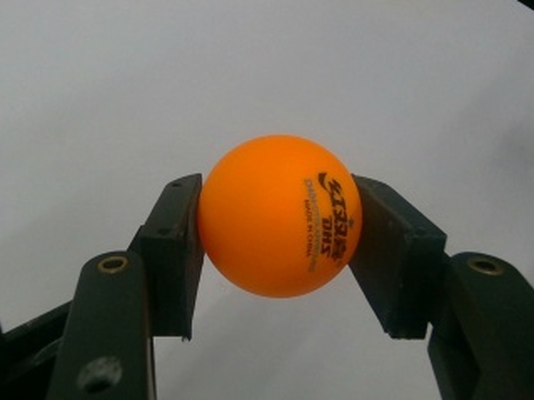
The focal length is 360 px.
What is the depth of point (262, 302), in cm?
17.7
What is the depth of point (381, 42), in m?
0.279
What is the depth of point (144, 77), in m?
0.223
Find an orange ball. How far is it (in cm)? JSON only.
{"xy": [279, 207], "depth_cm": 8.2}
